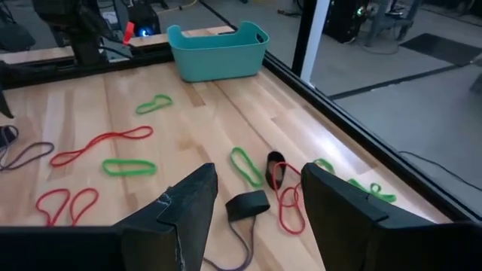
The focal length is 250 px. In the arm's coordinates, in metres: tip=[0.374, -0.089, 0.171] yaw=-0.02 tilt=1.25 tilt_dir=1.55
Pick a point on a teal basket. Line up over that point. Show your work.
Teal basket: pixel (224, 56)
Going straight down, the gripper lands: below the image
Error right in the image ~ -0.039 m
Error up in the image ~ 0.395 m
Image right, in the arm's axes = (cos(yaw), sin(yaw)) = (cos(-0.02), sin(-0.02)) = (1.000, -0.020)
Image up, in the arm's axes = (-sin(yaw), cos(yaw)) = (0.020, 1.000)
Move = error right * image right + error up * image up = -0.039 * (1.000, -0.020) + 0.395 * (0.020, 1.000) = (-0.031, 0.396) m
Target = tip + move = (0.374, -0.089) + (-0.031, 0.396) = (0.343, 0.307) m
Length of the move = sqrt((-0.031)**2 + 0.396**2) = 0.397 m
Already lined up (within 0.02 m)? 0.397 >= 0.02, so no
